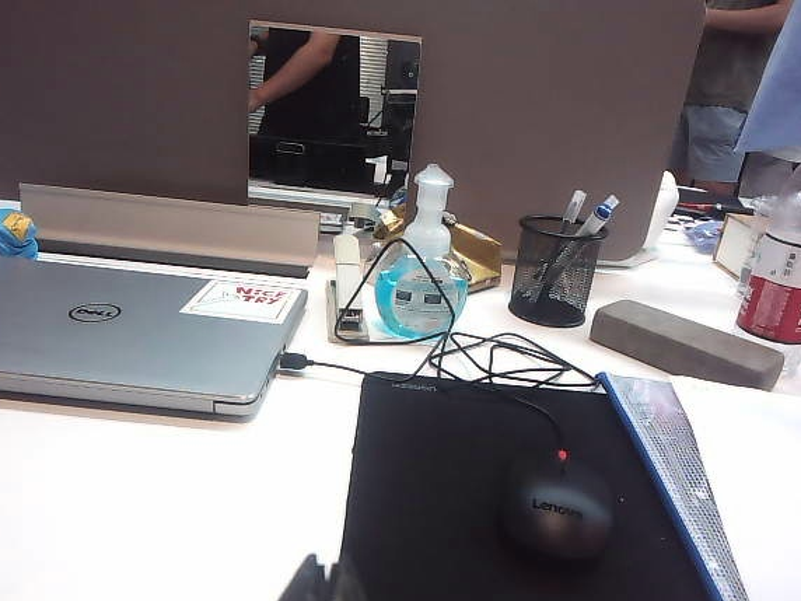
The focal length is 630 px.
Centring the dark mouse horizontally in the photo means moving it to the left.
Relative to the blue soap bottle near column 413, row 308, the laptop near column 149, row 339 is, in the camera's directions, 0.212 m to the left, 0.028 m down and 0.085 m back.
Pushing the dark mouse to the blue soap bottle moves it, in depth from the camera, farther
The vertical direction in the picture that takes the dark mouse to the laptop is up.
